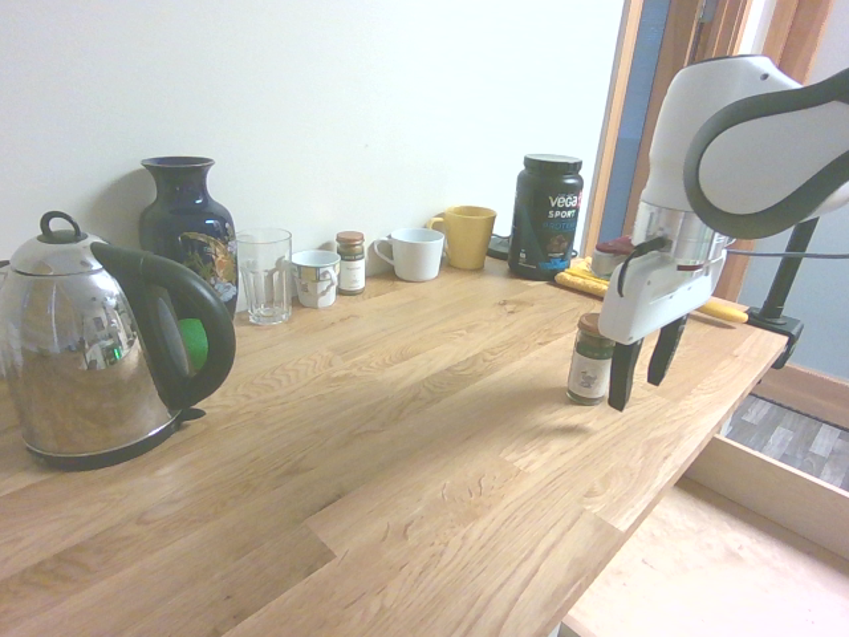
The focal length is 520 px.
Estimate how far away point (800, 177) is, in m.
0.337
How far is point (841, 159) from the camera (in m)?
0.322
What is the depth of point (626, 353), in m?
0.538
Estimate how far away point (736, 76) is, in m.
0.431
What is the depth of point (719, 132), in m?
0.365
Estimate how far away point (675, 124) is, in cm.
46.5
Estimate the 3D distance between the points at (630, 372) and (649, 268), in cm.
12.4
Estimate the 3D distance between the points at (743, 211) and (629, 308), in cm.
13.9
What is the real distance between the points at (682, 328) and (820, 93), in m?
0.318
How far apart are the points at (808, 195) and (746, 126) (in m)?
0.061
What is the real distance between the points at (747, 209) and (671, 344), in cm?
27.1
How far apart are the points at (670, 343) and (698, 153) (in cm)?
28.2
